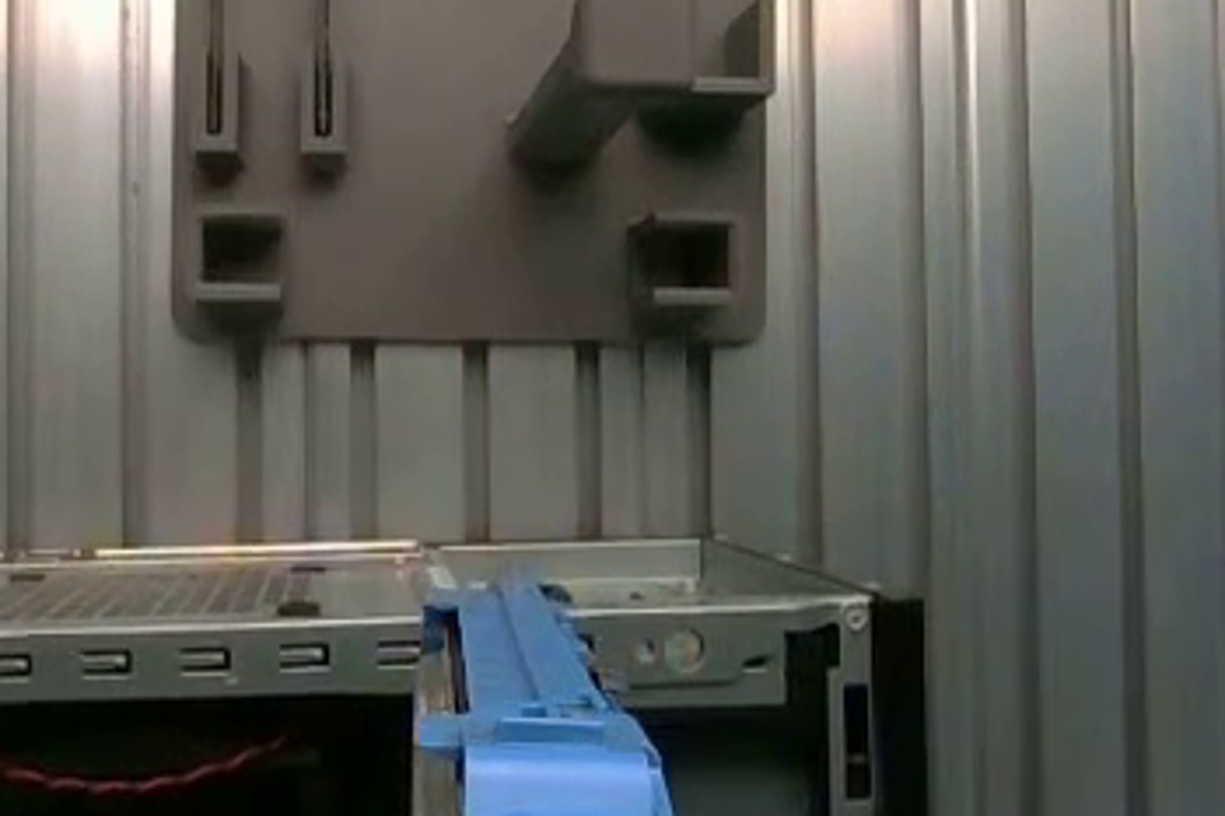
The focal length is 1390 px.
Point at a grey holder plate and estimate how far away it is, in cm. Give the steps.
Position in the image: (470, 127)
Endpoints: (180, 29), (771, 29)
Size in the image = 771 − 180 = 591 px
True size ≈ 20.1 cm
Depth = focal length × true size ÷ size in the image = 1390 × 20.1 ÷ 591 = 47.3 cm
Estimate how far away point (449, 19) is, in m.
0.483
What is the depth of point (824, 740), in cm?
32.1
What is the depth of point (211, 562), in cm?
42.1
